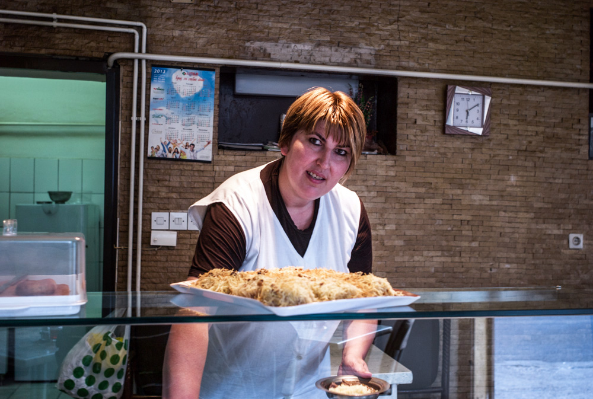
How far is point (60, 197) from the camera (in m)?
4.889
